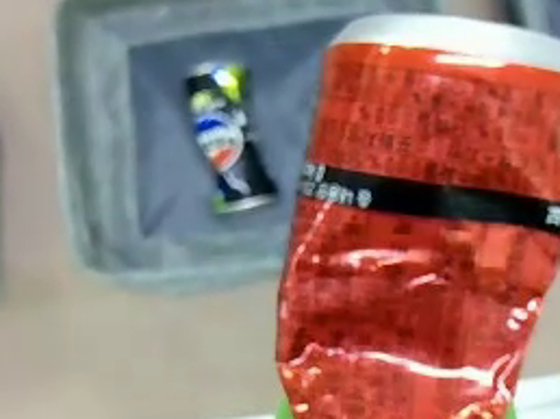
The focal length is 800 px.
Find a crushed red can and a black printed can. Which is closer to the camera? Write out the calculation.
Crushed red can: at (450, 153), depth ≈ 12.5 cm
Black printed can: at (218, 87), depth ≈ 57.4 cm
Compare the depths: 12.5 < 57.4
Answer: crushed red can
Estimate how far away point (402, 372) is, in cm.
13.3
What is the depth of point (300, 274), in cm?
13.7
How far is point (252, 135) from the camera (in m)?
0.62
